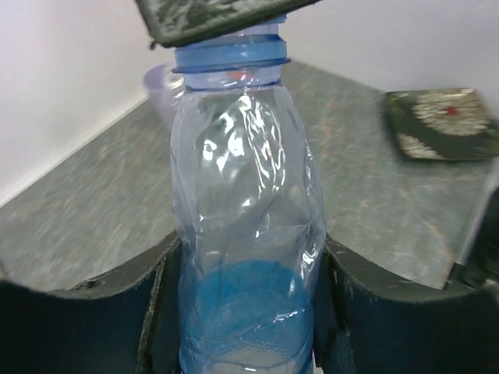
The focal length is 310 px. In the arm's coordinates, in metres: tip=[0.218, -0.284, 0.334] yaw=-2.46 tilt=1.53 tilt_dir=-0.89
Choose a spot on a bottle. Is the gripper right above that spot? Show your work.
Bottle: pixel (248, 208)
Going straight down, the gripper lands at: (250, 226)
Gap right in the image ~ 0.006 m
Gap up in the image ~ -0.031 m (as if seen from straight overhead; perspective puts the point's pixel above the landing spot)
Image right, in the arm's axes = (cos(yaw), sin(yaw)) = (cos(-2.46), sin(-2.46)) = (-0.777, -0.630)
Image up, in the arm's axes = (-sin(yaw), cos(yaw)) = (0.630, -0.777)
Move = gap right * image right + gap up * image up = 0.006 * (-0.777, -0.630) + (-0.031) * (0.630, -0.777) = (-0.024, 0.020) m
Target = tip + move = (0.218, -0.284) + (-0.024, 0.020) = (0.194, -0.264) m
Distance to move = sqrt((-0.024)**2 + 0.020**2) = 0.031 m
Lined up (within 0.02 m)? 0.031 >= 0.02, so no
